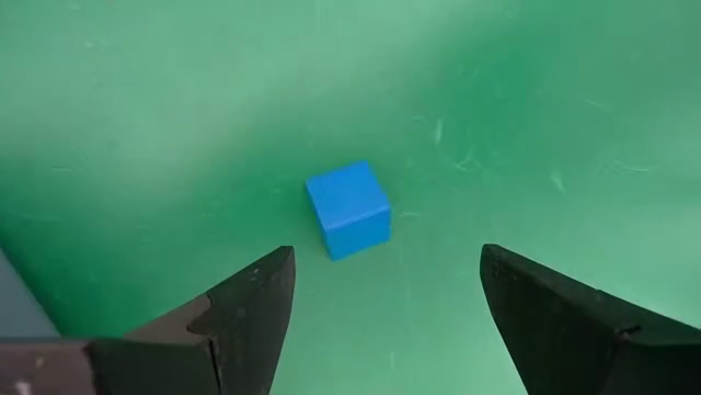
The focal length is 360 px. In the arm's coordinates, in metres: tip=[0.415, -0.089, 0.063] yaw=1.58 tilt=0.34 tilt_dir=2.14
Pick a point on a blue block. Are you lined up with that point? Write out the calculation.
Blue block: at (348, 199)
Spot straight below the gripper: (350, 231)
Gap right in the image ≈ 0.001 m
Gap up in the image ≈ 0.013 m
Image right, in the arm's axes = (cos(yaw), sin(yaw)) = (cos(1.58), sin(1.58)) = (-0.009, 1.000)
Image up, in the arm's axes = (-sin(yaw), cos(yaw)) = (-1.000, -0.009)
Move = gap right × image right + gap up × image up = 0.001 × (-0.009, 1.000) + 0.013 × (-1.000, -0.009) = (-0.013, 0.001) m
New position = tip + move = (0.415, -0.089) + (-0.013, 0.001) = (0.402, -0.088) m
Length of the move = √((-0.013)² + 0.001²) = 0.013 m
Lined up (within 0.02 m)? 0.013 < 0.02, so yes
